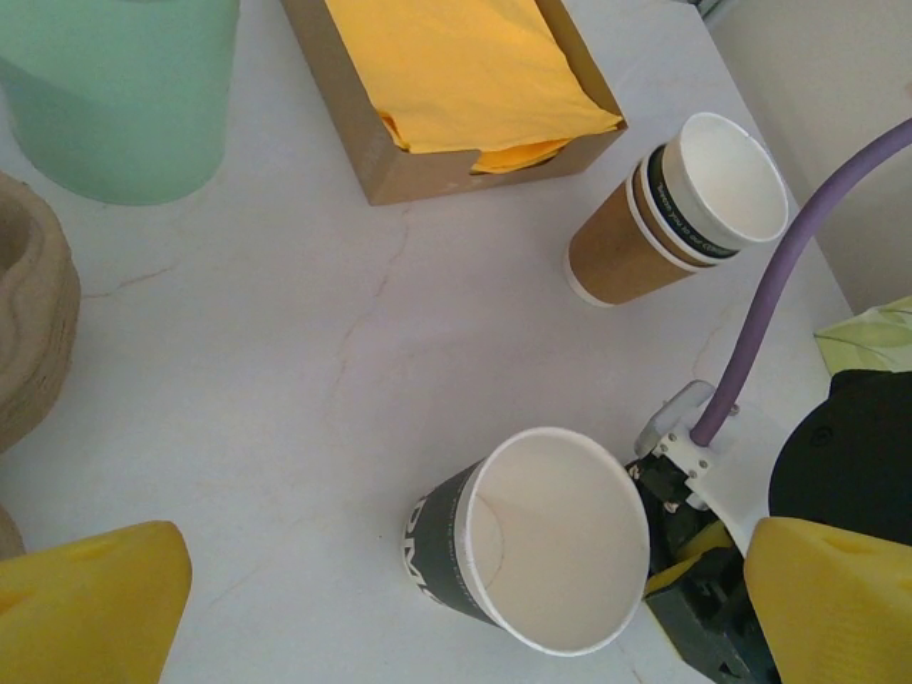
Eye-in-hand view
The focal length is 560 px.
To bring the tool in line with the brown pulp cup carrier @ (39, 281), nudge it left.
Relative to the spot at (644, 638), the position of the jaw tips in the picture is higher.
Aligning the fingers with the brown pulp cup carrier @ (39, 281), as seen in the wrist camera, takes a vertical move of 0.5 cm up.
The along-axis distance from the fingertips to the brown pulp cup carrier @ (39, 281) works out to 11.8 cm.
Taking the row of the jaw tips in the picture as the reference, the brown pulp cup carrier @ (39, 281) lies above it.
